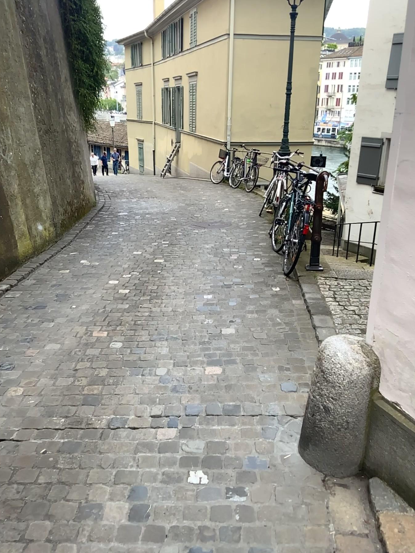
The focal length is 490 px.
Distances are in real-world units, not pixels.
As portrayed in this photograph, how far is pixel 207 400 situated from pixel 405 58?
1.83 m

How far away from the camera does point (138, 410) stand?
2.55 meters

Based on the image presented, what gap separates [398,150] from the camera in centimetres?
170

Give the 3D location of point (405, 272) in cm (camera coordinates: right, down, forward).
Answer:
(71, -2, 175)

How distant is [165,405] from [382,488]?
112cm

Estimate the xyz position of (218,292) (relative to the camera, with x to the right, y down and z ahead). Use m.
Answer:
(0.10, 0.15, 4.38)

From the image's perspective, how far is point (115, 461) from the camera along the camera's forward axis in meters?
2.16

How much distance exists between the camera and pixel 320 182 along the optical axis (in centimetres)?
471

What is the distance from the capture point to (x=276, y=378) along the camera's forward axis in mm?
2840

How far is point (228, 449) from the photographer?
7.31 ft

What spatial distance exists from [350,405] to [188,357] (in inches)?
53.4

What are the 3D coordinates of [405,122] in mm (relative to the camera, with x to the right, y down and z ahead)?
(669, -520, 1654)

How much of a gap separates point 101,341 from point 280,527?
1.97 m

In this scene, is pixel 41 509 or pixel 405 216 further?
pixel 41 509

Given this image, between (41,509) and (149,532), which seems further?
(41,509)

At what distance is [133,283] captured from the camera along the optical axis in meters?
4.70

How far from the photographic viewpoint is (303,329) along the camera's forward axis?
3.52 metres

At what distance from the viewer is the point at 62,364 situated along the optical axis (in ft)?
10.1

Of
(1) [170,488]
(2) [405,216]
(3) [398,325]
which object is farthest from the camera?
(1) [170,488]

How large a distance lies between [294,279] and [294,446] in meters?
2.58

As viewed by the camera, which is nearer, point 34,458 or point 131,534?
point 131,534

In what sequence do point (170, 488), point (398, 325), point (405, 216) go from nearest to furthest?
point (405, 216)
point (398, 325)
point (170, 488)

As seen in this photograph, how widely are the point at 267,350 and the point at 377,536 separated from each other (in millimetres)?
1527
